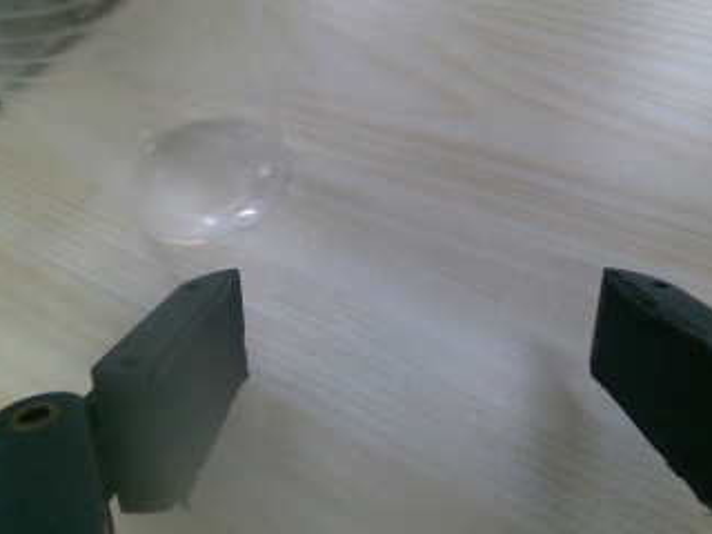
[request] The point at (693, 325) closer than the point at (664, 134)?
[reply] yep
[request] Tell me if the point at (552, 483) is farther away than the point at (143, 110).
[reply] nope
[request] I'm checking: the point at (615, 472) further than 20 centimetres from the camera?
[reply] nope
